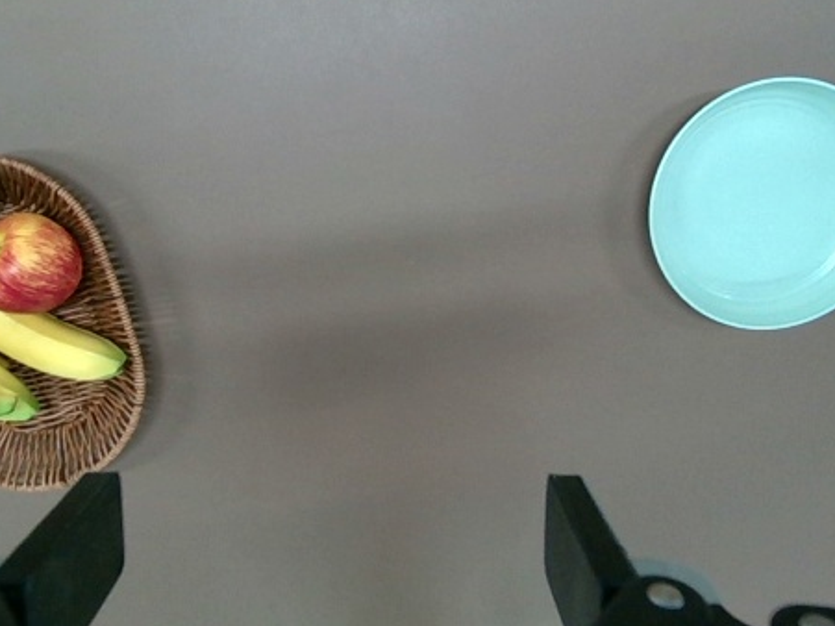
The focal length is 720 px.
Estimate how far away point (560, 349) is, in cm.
59.4
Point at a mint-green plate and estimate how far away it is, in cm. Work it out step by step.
Pixel: (776, 187)
Edges: (775, 78), (775, 326)
Span in pixels = 326 − 78 = 248 px
Physical span ≈ 19.5 cm
Distance from the camera = focal length × physical span / span in pixels = 720 × 19.5 / 248 = 56.6 cm
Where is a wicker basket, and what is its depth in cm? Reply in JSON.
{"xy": [86, 423], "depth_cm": 59.3}
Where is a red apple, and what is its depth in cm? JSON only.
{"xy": [24, 267], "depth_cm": 50.7}
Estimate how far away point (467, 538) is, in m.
0.63
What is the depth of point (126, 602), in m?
0.64
